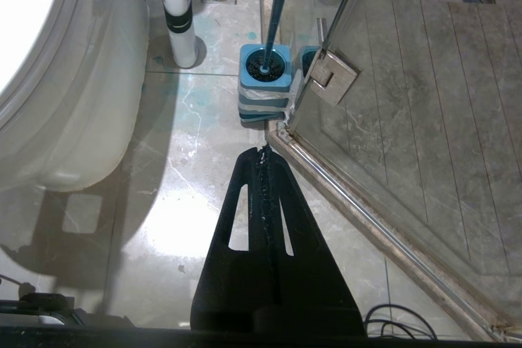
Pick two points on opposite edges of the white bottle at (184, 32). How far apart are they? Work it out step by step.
Real span ≈ 5.3 cm
Endpoints: (169, 34), (193, 31)
Apparent span = √((193 - 169)² + (34 - 31)²) = 24 px
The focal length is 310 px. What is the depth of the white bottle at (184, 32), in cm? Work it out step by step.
Depth = focal length · real span / apparent span = 310 · 5.3 / 24 = 68.5 cm
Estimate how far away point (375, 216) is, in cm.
61.1
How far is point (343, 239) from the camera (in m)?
0.646
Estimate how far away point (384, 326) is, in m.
0.592
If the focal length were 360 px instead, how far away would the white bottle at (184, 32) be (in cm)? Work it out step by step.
Depth = focal length · real span / apparent span = 360 · 5.3 / 24 = 79.5 cm
